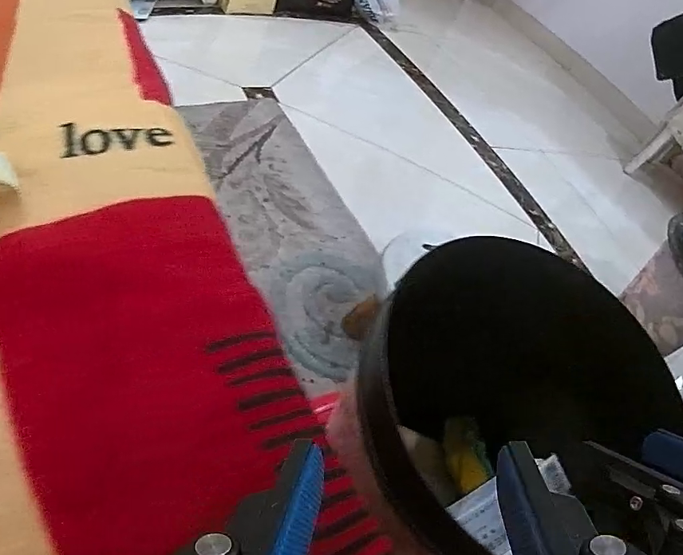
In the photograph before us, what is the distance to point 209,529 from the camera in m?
0.124

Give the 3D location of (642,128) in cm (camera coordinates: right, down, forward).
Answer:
(149.1, -81.3, 209.4)

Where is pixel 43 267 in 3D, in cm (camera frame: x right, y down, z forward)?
(-11.3, -0.7, 16.2)

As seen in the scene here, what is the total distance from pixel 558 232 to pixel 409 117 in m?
0.535

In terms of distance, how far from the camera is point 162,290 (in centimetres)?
17.2

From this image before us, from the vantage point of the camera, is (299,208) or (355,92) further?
(355,92)

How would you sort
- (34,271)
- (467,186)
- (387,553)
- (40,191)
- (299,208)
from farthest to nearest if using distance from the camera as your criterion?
(467,186) > (299,208) > (40,191) > (34,271) > (387,553)

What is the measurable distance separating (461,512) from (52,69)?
14.91 inches

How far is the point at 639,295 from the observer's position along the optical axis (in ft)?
3.316

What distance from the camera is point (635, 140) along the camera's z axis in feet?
6.885

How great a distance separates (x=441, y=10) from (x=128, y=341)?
8.847 feet

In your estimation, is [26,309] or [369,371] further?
[369,371]

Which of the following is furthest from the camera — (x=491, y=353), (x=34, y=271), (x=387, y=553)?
(x=491, y=353)

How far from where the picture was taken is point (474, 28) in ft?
7.565

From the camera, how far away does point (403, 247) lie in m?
0.746

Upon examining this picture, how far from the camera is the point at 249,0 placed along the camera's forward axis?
153.0 centimetres

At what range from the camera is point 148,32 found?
131.5cm

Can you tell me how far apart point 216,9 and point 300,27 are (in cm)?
31.4

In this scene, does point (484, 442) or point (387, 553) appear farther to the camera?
point (484, 442)

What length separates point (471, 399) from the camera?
35.9 cm

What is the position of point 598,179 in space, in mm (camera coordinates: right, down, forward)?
(912, -378, 1585)

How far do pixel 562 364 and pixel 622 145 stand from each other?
2116 millimetres

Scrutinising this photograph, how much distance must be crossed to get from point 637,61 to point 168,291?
8.950 feet
